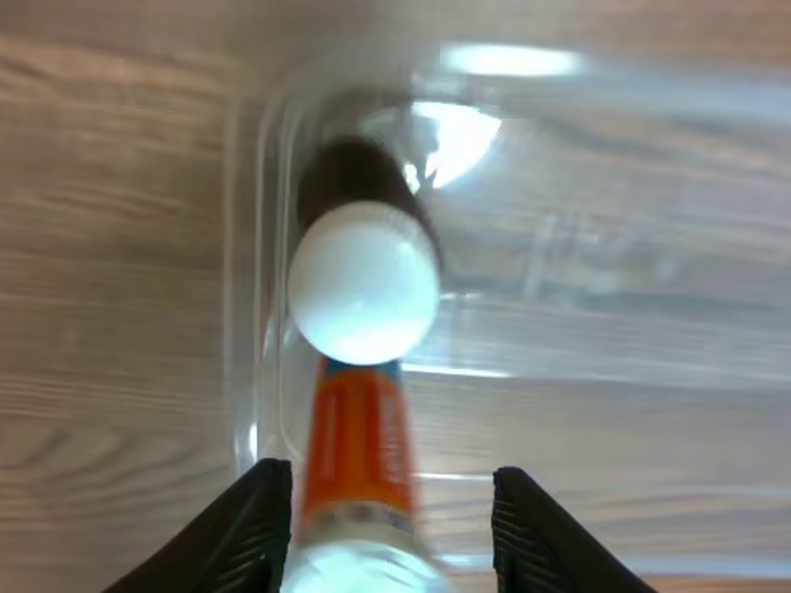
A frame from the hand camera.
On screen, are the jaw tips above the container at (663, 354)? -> No
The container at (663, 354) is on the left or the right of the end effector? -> Right
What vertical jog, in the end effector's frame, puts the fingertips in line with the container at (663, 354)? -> Down 5.7 cm
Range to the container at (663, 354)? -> About 24.1 cm
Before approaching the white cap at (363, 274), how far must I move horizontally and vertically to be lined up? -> Left 0.4 cm, then up 3.3 cm
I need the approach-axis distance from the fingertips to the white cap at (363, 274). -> About 1.9 cm
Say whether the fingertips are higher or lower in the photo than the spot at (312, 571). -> Higher
